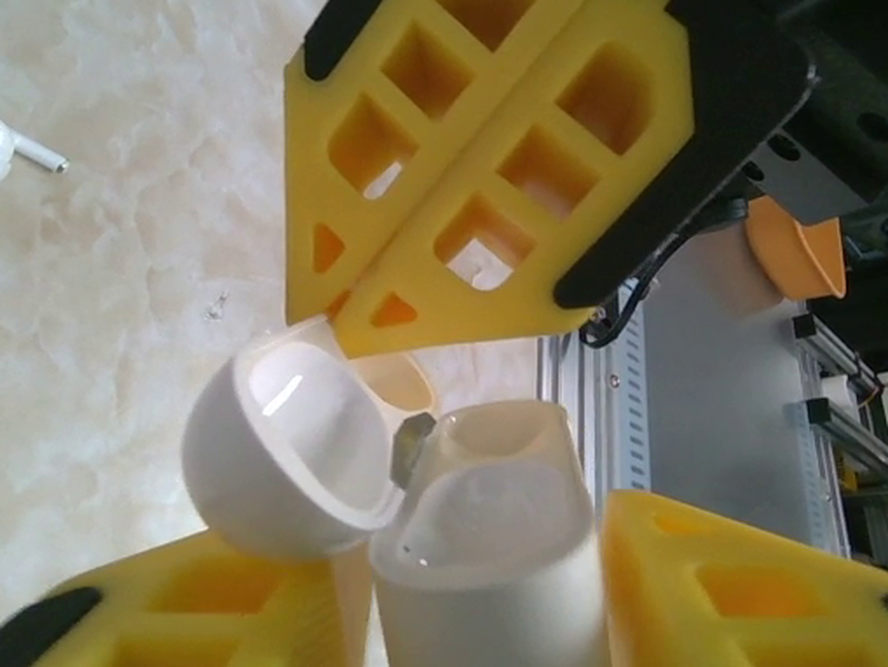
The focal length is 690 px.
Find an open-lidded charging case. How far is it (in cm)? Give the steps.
Location: (484, 552)
Opposite edges: (185, 435), (603, 591)
Span in the image = √((603 - 185)² + (591 - 435)²) = 446 px
Physical span ≈ 4.2 cm
Depth = focal length · physical span / span in the image = 690 · 4.2 / 446 = 6.5 cm
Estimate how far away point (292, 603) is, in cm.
6.1
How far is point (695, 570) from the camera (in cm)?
6.9
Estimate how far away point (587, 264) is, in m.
0.08
